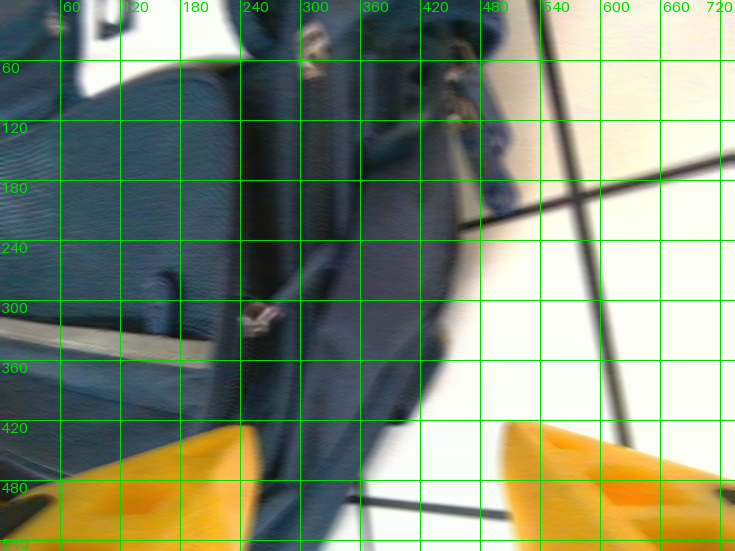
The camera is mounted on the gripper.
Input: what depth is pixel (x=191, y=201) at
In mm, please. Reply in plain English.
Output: Somewhere near 160 mm.
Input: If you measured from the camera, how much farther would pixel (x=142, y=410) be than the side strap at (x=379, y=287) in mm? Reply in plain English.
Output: Just about 28 mm.
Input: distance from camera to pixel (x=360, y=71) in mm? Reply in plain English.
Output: Roughly 135 mm.
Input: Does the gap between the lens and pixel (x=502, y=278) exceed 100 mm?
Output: yes
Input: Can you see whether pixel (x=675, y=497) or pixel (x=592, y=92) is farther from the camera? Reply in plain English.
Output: Pixel (x=592, y=92) lies farther out.
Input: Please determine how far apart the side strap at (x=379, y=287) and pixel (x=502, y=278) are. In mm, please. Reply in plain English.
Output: Around 46 mm.
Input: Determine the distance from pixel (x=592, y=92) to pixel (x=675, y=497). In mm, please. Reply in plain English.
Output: Somewhere around 123 mm.
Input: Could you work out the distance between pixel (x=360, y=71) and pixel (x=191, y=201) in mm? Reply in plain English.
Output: That's roughly 74 mm.
